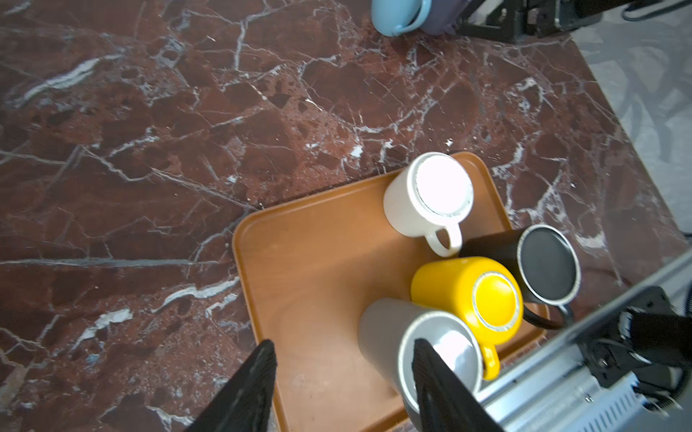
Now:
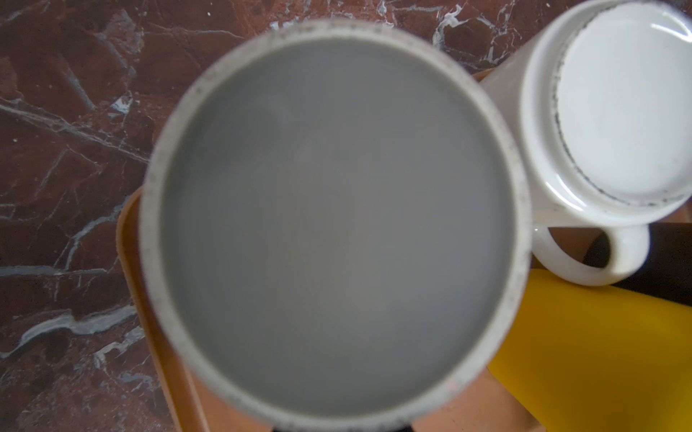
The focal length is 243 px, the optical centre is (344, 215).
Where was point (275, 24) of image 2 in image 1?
[308, 144]
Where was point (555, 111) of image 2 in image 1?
[416, 187]
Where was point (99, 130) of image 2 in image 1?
[219, 190]
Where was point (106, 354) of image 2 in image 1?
[212, 310]
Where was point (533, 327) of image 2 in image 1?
[429, 276]
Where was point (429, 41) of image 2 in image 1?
[378, 154]
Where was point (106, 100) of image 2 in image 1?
[224, 176]
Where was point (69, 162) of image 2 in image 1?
[202, 205]
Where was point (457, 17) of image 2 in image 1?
[391, 144]
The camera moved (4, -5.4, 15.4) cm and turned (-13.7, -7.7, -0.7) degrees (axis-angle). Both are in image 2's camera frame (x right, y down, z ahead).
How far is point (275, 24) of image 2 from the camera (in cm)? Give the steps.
Same point in image 1: (308, 144)
Lens distortion: small, but non-square pixels can throw off triangulation
Depth ≈ 16.1 cm
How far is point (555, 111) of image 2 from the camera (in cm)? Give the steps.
Same point in image 1: (416, 187)
Lens distortion: small
Without the rotation = (416, 187) rotated by (13.7, 7.7, 0.7) degrees = (460, 123)
Parallax in x = 460 - 555 = -95 px
Pixels from centre = 460 - 344 = 116 px
Depth = (focal length * move right - pixels from centre * move ahead) / parallax = (243 * 4 - 116 * 15.4) / (-95) = (972 - 1786.4) / (-95) = -814.4 / (-95) = 8.6 cm
